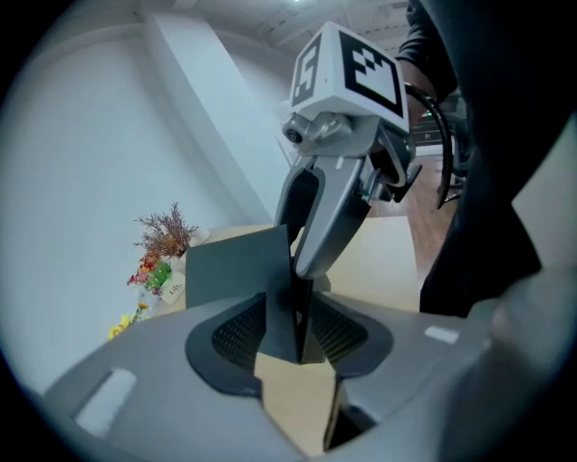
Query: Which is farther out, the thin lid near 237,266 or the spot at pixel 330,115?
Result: The thin lid near 237,266.
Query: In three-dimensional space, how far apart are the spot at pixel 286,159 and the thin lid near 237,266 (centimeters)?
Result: My estimate is 114.7 cm.
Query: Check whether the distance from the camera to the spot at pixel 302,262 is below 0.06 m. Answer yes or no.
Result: no
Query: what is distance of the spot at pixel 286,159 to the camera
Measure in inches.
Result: About 42.4 in from the camera.
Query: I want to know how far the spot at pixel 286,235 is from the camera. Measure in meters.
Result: Its depth is about 0.113 m.
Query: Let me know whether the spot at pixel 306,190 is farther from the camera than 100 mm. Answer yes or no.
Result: yes
